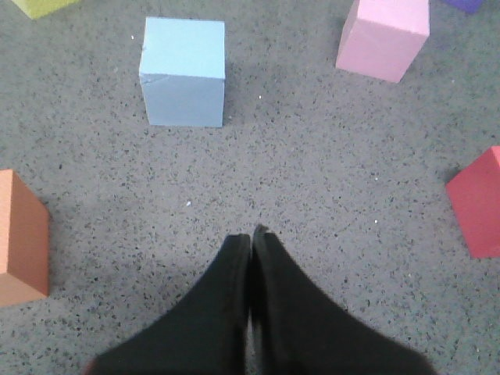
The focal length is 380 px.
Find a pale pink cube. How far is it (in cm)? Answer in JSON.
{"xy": [386, 31], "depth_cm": 32.5}
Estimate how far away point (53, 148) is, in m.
0.292
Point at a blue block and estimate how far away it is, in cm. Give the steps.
Pixel: (183, 66)
Edge pixels: (180, 125), (183, 19)
Span in pixels = √((183 − 180)² + (125 − 19)²) = 106 px
Actual span ≈ 8.0 cm
Depth = focal length × actual span ÷ span in pixels = 380 × 8.0 ÷ 106 = 28.7 cm
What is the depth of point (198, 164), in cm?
30.0
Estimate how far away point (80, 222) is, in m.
0.265
